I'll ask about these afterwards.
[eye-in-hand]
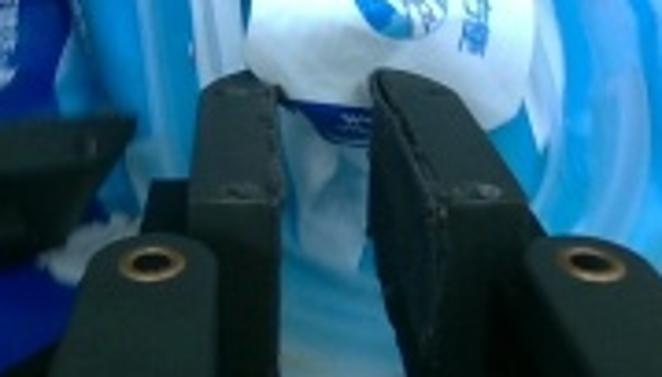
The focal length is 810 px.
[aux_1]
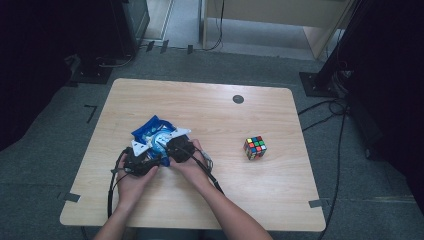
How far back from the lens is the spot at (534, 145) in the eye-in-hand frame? 4.2 inches
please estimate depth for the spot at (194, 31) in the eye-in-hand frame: 4.6 inches
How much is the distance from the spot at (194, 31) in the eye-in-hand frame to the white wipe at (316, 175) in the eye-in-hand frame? 1.4 inches
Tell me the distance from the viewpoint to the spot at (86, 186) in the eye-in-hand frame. 4.3 inches
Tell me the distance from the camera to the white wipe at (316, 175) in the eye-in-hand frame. 3.7 inches
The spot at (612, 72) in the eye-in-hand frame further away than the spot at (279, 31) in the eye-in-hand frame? yes
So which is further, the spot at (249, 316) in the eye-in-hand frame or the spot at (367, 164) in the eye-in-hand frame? the spot at (367, 164) in the eye-in-hand frame
